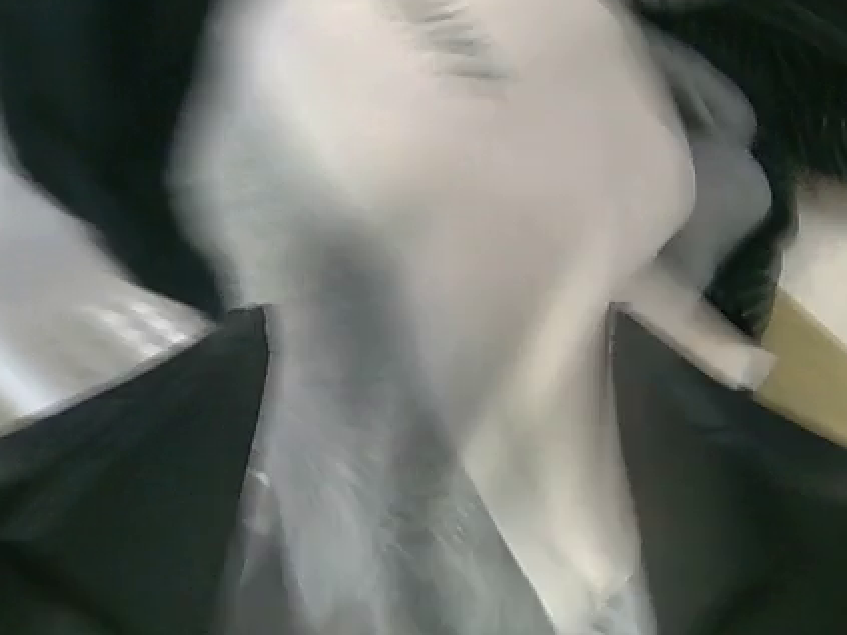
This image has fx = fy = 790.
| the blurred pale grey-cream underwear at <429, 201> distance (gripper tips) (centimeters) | 4 |
